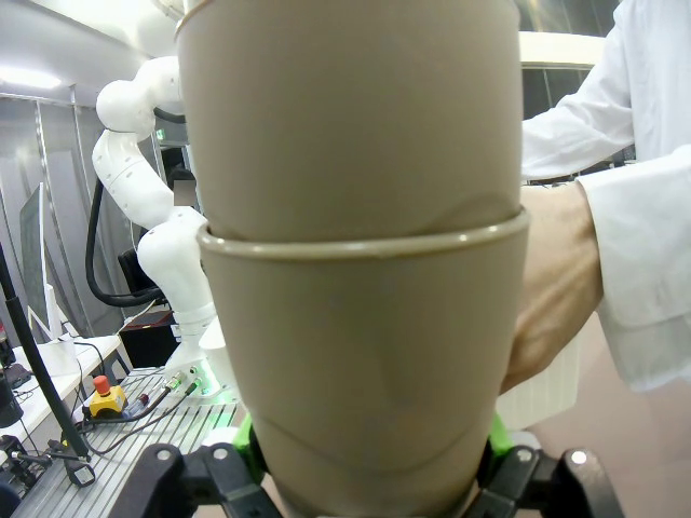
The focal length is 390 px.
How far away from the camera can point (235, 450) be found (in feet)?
0.303

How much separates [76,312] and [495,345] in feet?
13.589

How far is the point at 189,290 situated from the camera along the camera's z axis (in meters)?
0.763

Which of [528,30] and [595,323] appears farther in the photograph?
[528,30]

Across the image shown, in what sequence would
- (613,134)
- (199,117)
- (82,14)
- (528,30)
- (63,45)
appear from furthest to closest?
1. (528,30)
2. (63,45)
3. (82,14)
4. (613,134)
5. (199,117)

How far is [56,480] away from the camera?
1.752 ft

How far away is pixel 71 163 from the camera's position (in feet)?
10.391

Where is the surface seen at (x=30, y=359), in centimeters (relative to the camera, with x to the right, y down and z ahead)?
(-47.8, 13.2, 43.5)

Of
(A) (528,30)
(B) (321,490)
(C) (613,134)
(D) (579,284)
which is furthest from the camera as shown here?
(A) (528,30)

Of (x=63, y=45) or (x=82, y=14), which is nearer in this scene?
(x=82, y=14)

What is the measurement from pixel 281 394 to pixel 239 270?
2.7 cm

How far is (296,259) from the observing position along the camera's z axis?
59 millimetres

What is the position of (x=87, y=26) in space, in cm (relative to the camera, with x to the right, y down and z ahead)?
(-200.2, -191.5, 205.9)

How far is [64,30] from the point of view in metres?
1.954

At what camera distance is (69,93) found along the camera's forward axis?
9.813 feet

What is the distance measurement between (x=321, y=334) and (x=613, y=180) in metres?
0.184

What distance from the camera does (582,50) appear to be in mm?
4911

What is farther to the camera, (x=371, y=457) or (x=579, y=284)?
(x=579, y=284)

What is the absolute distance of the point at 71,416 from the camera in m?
0.718

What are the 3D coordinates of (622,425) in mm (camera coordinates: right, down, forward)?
(306, 169, 325)

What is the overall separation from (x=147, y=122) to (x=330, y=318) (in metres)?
0.858

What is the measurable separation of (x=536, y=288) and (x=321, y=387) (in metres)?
0.140

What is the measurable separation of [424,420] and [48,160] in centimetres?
407.8
